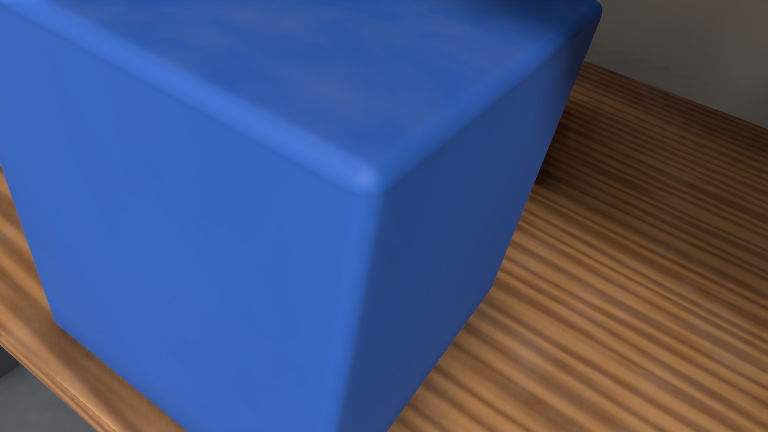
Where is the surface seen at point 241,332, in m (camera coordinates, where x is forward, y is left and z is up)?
(0.286, 0.073, -0.060)

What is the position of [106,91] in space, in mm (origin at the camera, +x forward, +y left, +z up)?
(247, 123, 55)

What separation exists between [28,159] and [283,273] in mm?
200

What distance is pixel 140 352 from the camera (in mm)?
382

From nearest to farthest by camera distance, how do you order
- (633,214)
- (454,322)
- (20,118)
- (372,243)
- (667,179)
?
1. (372,243)
2. (20,118)
3. (454,322)
4. (633,214)
5. (667,179)

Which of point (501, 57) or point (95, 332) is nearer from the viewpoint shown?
point (501, 57)

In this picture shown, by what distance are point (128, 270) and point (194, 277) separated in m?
0.067

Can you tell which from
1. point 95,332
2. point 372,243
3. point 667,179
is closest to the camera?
point 372,243

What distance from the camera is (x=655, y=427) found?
48.2 cm

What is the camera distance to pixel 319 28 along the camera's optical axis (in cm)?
27.3

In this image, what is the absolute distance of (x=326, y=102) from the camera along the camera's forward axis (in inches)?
8.59

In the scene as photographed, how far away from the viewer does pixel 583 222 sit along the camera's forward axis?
2.284 feet

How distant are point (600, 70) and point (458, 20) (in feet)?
2.910

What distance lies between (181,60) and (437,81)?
109mm

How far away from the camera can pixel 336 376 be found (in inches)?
10.25

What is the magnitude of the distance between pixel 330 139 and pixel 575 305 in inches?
18.00

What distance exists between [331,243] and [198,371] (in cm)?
18.2

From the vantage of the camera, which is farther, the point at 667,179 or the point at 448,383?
the point at 667,179

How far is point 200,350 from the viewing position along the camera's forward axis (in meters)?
0.325

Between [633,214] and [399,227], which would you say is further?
[633,214]

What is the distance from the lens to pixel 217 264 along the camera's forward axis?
26.6 centimetres

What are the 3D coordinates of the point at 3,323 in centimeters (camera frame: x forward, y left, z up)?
(46.1, 31.6, -8.9)

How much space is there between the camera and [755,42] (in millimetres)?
1163
